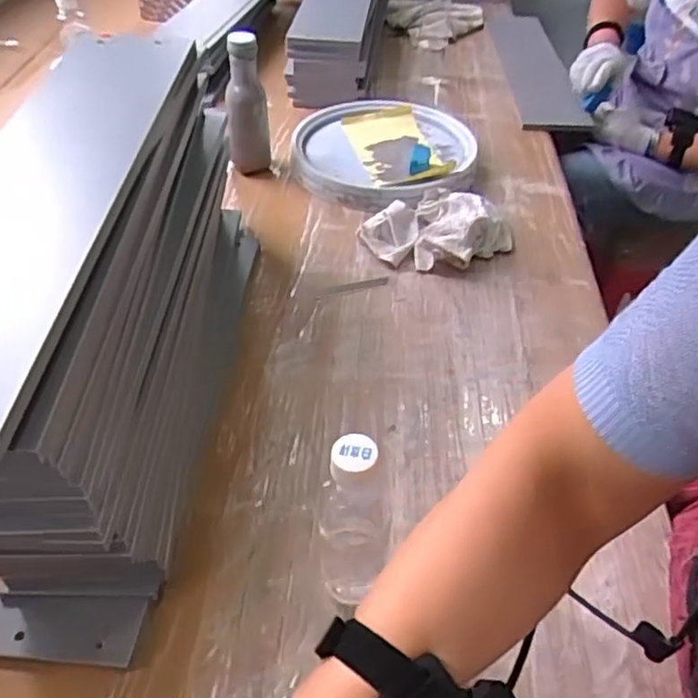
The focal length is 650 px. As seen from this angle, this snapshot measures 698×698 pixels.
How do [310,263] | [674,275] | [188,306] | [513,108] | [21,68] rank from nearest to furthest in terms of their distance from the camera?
[674,275] → [188,306] → [310,263] → [513,108] → [21,68]

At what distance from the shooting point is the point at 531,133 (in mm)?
1214

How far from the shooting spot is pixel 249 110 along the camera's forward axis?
1.058 metres

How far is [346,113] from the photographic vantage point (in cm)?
121.4

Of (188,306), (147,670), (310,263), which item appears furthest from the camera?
(310,263)

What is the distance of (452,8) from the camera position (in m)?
1.615

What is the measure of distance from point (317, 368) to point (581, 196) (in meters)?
0.750

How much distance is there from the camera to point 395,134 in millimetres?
1166

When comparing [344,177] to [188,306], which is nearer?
[188,306]

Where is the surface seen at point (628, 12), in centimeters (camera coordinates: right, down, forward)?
(58.6, -70.6, 137.0)

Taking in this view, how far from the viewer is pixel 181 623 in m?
0.537

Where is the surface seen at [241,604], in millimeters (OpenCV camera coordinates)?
(-91, 216, 546)

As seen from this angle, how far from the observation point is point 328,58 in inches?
48.79

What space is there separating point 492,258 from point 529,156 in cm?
36.6

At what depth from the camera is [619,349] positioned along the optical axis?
1.005ft

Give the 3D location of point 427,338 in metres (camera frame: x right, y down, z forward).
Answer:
(0.096, -0.013, 0.793)

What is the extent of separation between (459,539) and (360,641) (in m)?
0.072

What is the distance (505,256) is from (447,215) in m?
0.098

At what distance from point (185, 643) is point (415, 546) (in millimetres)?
276

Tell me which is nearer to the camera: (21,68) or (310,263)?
(310,263)

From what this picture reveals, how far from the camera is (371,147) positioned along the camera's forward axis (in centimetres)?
112.2

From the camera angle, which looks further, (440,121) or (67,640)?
(440,121)

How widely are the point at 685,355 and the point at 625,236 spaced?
1420mm
